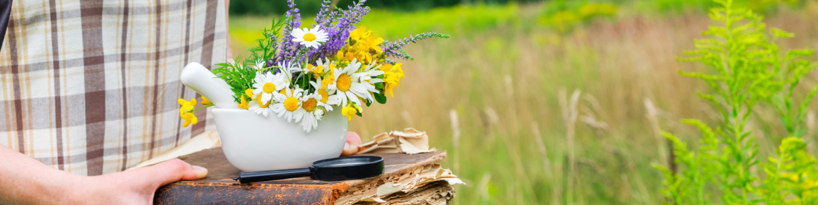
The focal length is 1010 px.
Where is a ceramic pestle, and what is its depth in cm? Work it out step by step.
Location: (208, 85)
Endpoints: (183, 68), (237, 107)
Span in pixels = √((237 − 183)² + (107 − 68)²) = 67 px
Actual span ≈ 7.4 cm
Distance = focal length × actual span ÷ span in pixels = 1010 × 7.4 ÷ 67 = 111.6 cm
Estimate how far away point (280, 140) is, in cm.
112.2
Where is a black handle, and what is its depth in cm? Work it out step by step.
Location: (270, 175)
Endpoints: (233, 178), (309, 171)
Span in pixels = √((309 − 233)² + (178 − 171)²) = 76 px
Actual span ≈ 8.2 cm
Distance = focal length × actual span ÷ span in pixels = 1010 × 8.2 ÷ 76 = 109.0 cm
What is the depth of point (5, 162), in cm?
112.5
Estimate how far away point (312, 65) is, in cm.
109.4
